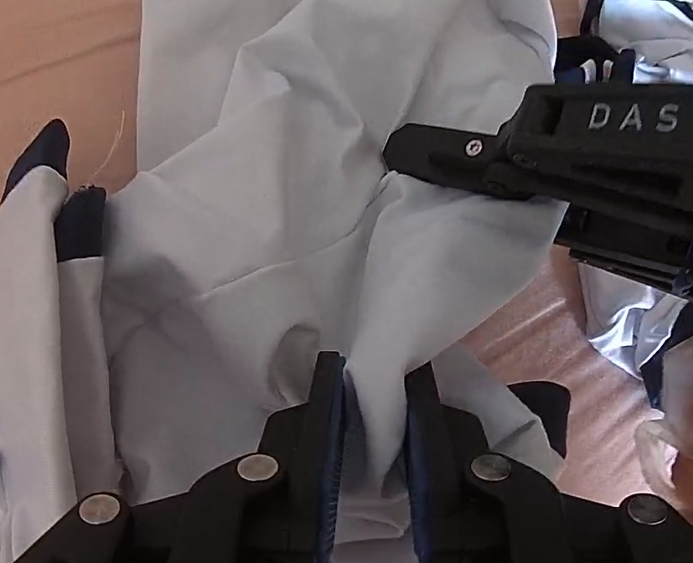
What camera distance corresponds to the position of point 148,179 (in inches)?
5.61

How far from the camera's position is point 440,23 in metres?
0.15

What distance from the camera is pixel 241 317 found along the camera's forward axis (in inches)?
5.42

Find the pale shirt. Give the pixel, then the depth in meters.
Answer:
[292,129], 0.144 meters

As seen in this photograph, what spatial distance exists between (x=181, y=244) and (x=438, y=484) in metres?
0.09

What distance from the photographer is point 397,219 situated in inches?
5.66

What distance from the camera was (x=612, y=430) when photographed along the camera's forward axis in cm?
22.2

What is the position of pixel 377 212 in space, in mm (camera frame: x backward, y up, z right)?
(-151, 20, 9)

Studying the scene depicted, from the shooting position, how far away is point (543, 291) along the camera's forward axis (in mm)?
215

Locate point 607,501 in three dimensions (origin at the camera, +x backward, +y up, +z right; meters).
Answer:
(-0.218, -0.115, 0.129)

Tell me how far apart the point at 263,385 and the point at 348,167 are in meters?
0.07

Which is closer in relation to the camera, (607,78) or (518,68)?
(518,68)

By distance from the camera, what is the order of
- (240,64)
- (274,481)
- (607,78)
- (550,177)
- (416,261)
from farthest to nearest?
(607,78) > (240,64) > (416,261) > (550,177) > (274,481)

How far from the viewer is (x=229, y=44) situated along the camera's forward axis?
16.8 cm

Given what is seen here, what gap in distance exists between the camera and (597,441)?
0.22 metres

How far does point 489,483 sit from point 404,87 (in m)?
0.12

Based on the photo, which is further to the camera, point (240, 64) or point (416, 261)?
point (240, 64)

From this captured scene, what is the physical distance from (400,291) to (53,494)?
0.11 m
